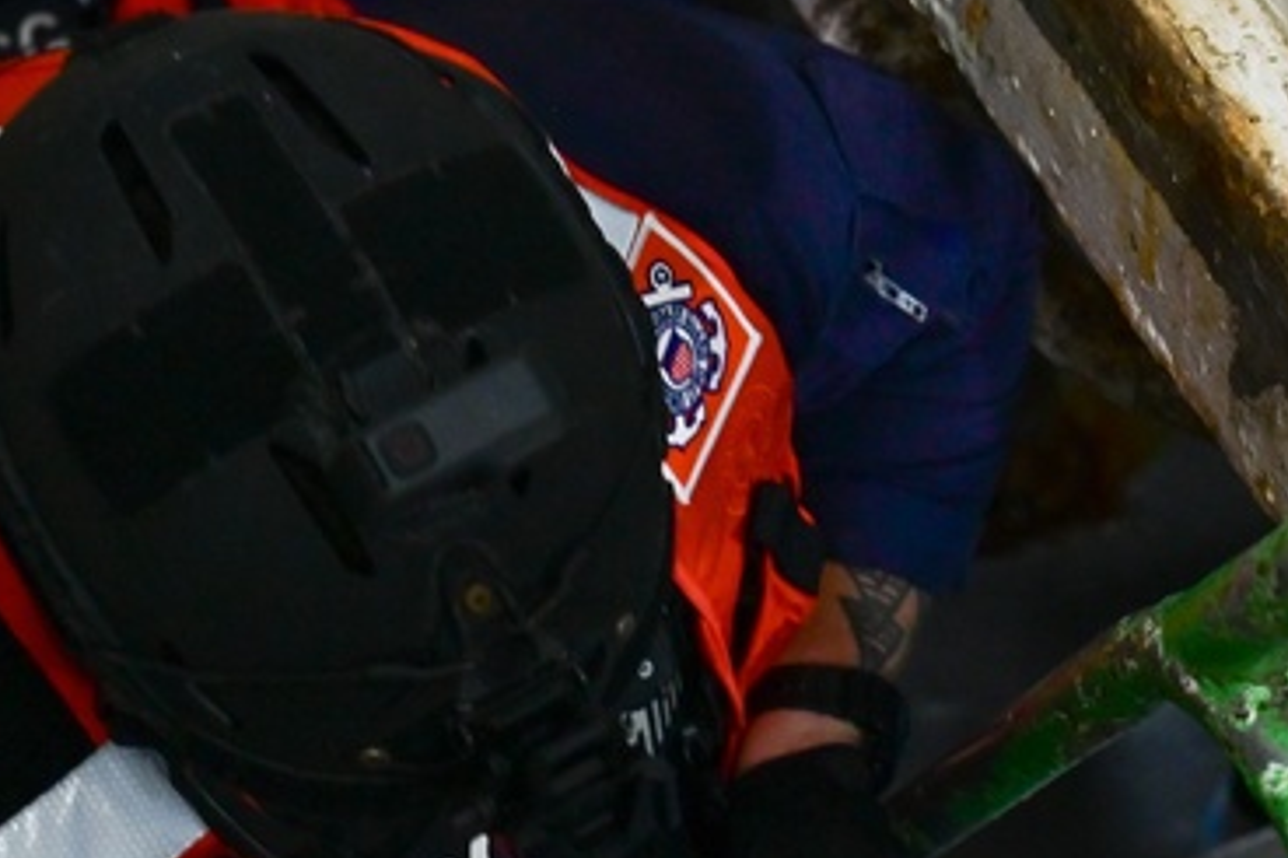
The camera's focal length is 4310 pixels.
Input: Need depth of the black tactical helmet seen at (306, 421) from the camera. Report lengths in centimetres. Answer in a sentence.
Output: The range from the camera to the black tactical helmet seen at (306, 421) is 147 cm.
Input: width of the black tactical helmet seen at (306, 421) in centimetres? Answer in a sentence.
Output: The width across the black tactical helmet seen at (306, 421) works out to 23 cm.
